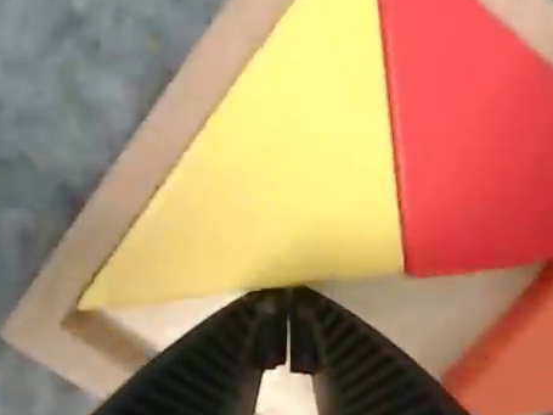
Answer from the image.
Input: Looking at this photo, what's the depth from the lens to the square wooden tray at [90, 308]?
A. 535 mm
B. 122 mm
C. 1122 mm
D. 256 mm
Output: B.
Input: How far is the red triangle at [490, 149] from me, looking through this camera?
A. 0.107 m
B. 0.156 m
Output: A.
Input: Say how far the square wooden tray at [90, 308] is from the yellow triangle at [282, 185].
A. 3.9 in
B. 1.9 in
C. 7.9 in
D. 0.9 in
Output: B.
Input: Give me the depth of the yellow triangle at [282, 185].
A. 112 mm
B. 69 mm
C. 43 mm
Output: A.
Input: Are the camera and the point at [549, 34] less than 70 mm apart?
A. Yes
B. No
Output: B.
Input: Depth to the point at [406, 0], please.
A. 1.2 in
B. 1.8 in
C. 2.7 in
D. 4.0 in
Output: D.
